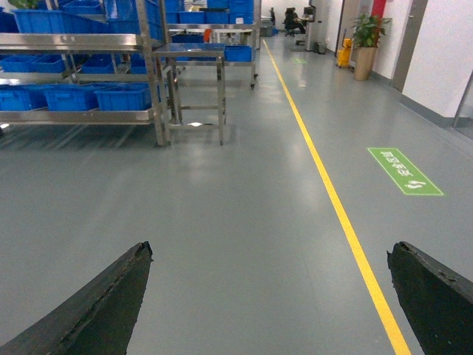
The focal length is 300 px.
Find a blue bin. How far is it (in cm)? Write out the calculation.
Location: (127, 96)
Endpoints: (98, 100), (150, 95)
Apparent span = √((150 - 98)² + (100 - 95)²) = 52 px
True span ≈ 39.3 cm
Depth = focal length · true span / apparent span = 300 · 39.3 / 52 = 226.7 cm
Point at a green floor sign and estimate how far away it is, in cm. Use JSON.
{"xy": [412, 183], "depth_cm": 210.8}
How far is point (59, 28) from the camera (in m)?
2.055
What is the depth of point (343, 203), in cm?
187.6
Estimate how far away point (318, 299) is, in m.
1.258
